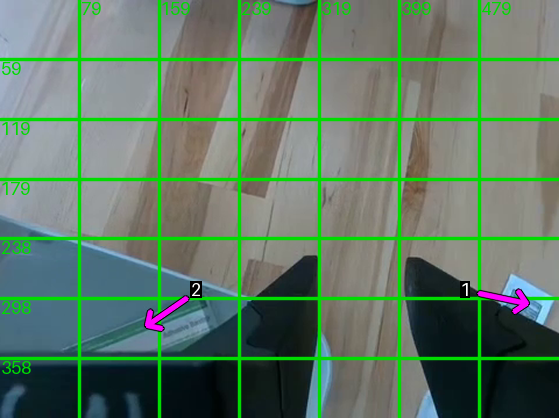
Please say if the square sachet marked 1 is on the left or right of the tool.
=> Right
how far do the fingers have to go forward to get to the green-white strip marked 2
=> About 8.0 centimeters
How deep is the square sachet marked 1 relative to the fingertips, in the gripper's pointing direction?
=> About 11.4 centimeters
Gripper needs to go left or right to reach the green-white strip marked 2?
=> Left
